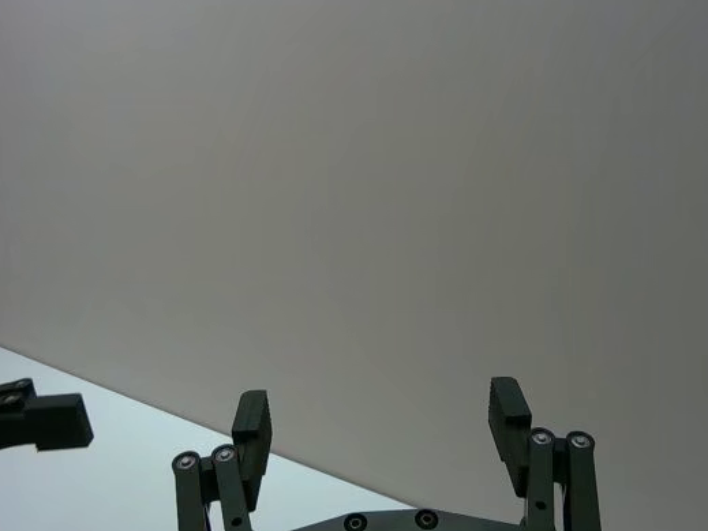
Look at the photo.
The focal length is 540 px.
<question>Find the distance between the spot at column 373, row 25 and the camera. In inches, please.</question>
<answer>About 13.7 in.</answer>
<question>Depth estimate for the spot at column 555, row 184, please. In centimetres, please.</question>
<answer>About 31.2 cm.</answer>
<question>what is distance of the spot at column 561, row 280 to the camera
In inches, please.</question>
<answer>About 12.8 in.</answer>
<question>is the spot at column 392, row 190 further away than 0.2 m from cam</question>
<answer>Yes.</answer>
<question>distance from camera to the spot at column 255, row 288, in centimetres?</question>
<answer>About 48.0 cm.</answer>
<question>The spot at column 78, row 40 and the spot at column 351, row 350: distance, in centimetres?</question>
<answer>About 40.4 cm.</answer>
